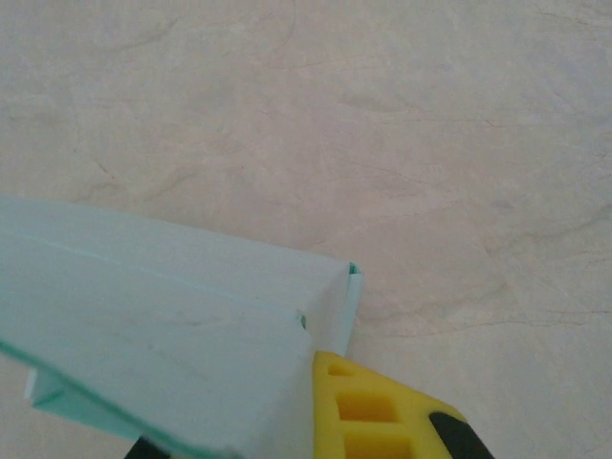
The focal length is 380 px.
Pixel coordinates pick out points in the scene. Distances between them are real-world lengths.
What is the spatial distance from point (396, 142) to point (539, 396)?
0.18 meters

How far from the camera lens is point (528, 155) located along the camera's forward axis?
253 millimetres

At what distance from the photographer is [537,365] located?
0.704 feet

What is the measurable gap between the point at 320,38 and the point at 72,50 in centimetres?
20.4

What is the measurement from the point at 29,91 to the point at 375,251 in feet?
0.97

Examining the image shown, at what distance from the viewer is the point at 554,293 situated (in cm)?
22.6

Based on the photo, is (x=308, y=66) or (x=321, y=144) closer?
(x=321, y=144)

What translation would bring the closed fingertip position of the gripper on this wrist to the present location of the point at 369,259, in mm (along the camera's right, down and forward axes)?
(42, -17, 146)

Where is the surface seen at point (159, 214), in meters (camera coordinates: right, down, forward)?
(-0.098, -0.011, 0.257)

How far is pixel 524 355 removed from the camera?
21.6cm

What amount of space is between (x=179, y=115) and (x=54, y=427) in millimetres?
219

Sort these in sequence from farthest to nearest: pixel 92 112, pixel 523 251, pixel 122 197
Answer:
1. pixel 92 112
2. pixel 122 197
3. pixel 523 251

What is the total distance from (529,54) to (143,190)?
0.981 feet

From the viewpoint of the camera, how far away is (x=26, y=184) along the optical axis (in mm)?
270

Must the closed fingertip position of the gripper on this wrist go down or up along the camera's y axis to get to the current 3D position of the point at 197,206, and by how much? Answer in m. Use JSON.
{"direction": "up", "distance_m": 0.052}

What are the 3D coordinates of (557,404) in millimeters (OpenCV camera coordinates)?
(143, 97, 208)

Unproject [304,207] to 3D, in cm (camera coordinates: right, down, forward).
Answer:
(0.2, -1.6, 25.2)

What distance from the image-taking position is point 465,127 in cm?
26.2

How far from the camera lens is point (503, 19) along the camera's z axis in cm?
28.8

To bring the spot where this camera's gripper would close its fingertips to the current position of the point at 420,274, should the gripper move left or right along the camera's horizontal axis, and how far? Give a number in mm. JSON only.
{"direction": "right", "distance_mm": 73}

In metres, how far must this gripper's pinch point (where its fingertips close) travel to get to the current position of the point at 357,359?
0.14

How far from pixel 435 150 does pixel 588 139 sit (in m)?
0.10

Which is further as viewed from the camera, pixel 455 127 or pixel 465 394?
pixel 455 127

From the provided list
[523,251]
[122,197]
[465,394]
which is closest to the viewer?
[465,394]

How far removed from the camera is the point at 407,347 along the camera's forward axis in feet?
0.73

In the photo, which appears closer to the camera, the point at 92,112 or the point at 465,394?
the point at 465,394

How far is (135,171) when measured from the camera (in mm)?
268
